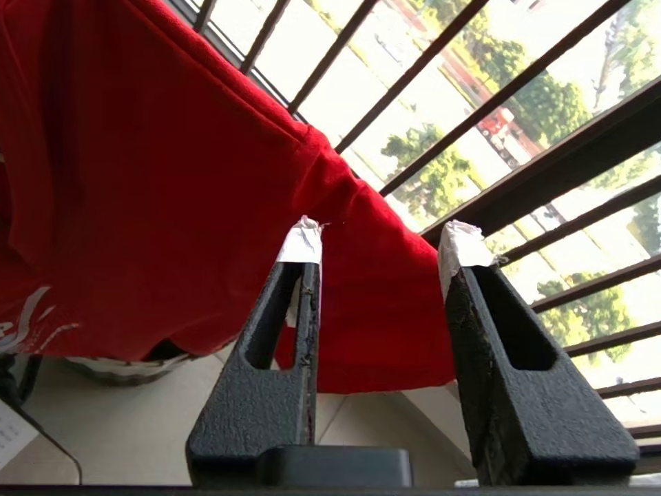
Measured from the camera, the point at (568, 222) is 31.6 inches away.
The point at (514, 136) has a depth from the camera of 31.4 inches.
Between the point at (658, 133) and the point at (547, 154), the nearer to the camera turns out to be the point at (658, 133).
